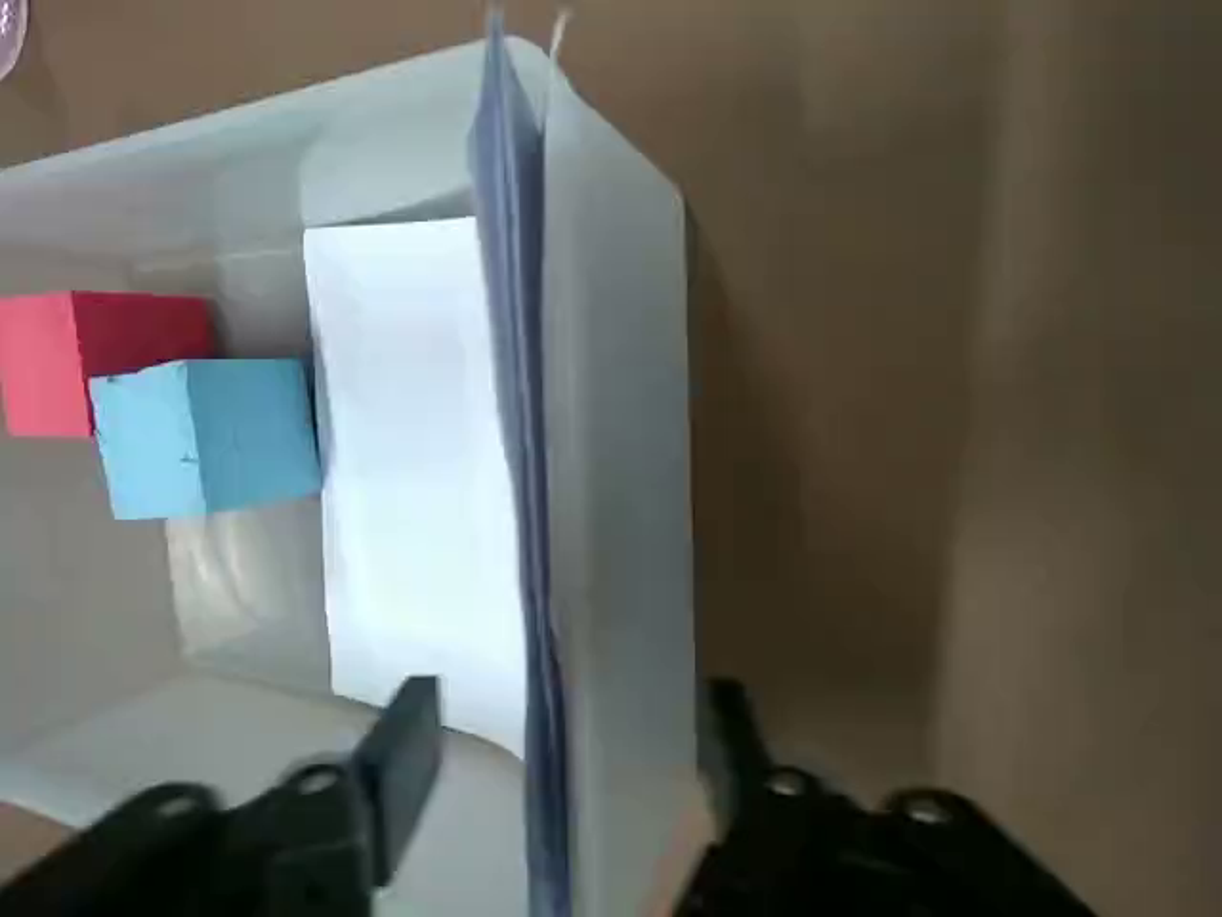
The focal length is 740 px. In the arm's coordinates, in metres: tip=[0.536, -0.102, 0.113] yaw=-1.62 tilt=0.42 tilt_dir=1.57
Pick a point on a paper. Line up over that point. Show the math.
Paper: pixel (417, 495)
Where the gripper would land: (575, 709)
Gap right in the picture ≈ -0.137 m
Gap up in the picture ≈ 0.016 m
Picture right, in the arm's axes = (cos(yaw), sin(yaw)) = (cos(-1.62), sin(-1.62)) = (-0.049, -0.999)
Picture up, in the arm's axes = (-sin(yaw), cos(yaw)) = (0.999, -0.049)
Move = gap right × picture right + gap up × picture up = -0.137 × (-0.049, -0.999) + 0.016 × (0.999, -0.049) = (0.023, 0.136) m
New position = tip + move = (0.536, -0.102) + (0.023, 0.136) = (0.559, 0.034) m
Length of the move = √(0.023² + 0.136²) = 0.138 m
Lined up to begin with (within 0.02 m)? 0.138 ≥ 0.02, so no
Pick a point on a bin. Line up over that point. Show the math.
Bin: pixel (163, 648)
Where the gripper would land: (575, 709)
Gap right in the picture ≈ -0.311 m
Gap up in the picture ≈ -0.078 m, ignoring height (the point only appears above the landing spot because of the viewpoint)
Picture right, in the arm's axes = (cos(yaw), sin(yaw)) = (cos(-1.62), sin(-1.62)) = (-0.049, -0.999)
Picture up, in the arm's axes = (-sin(yaw), cos(yaw)) = (0.999, -0.049)
Move = gap right × picture right + gap up × picture up = -0.311 × (-0.049, -0.999) + (-0.078) × (0.999, -0.049) = (-0.063, 0.315) m
New position = tip + move = (0.536, -0.102) + (-0.063, 0.315) = (0.473, 0.213) m
Length of the move = √((-0.063)² + 0.315²) = 0.321 m
Lined up to begin with (within 0.02 m)? 0.321 ≥ 0.02, so no
